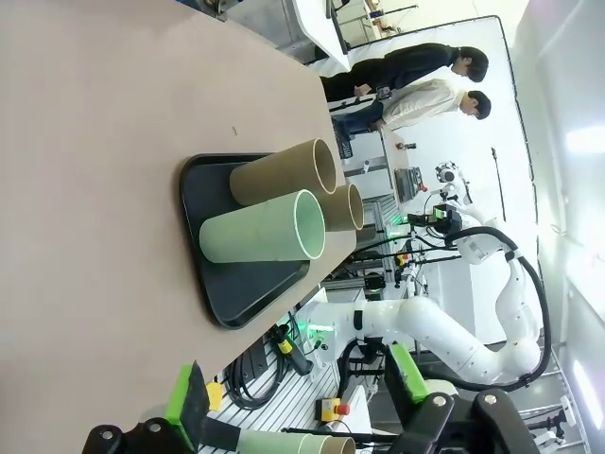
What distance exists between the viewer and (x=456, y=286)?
2.17m

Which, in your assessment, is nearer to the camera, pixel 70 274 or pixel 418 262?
pixel 70 274

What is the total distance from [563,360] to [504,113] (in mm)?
2705

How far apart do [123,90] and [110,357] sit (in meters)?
0.31

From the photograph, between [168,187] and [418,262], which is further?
[418,262]

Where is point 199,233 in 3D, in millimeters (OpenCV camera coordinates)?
(-142, 1, 460)

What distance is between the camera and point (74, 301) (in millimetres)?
280

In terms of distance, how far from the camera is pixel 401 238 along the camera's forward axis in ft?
6.90

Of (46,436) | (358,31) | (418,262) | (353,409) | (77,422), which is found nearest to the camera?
(46,436)

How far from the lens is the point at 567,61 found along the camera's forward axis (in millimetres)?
2043

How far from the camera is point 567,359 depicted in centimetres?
271.8

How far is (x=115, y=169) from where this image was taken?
34.4 cm

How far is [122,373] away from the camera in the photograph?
315 mm

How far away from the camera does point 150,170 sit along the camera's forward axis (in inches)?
15.45

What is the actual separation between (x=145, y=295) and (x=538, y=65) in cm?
371.9

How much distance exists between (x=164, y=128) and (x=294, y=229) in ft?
0.74

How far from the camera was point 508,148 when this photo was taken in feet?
8.11

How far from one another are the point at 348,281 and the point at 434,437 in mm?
2255

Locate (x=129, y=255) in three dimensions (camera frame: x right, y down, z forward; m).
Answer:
(-0.194, 0.026, 0.352)

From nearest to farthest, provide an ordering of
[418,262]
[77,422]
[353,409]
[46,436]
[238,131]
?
1. [46,436]
2. [77,422]
3. [238,131]
4. [353,409]
5. [418,262]

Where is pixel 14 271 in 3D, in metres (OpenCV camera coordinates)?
(-0.254, 0.035, 0.225)

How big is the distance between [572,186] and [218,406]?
132.68 inches

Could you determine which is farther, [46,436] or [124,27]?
[124,27]
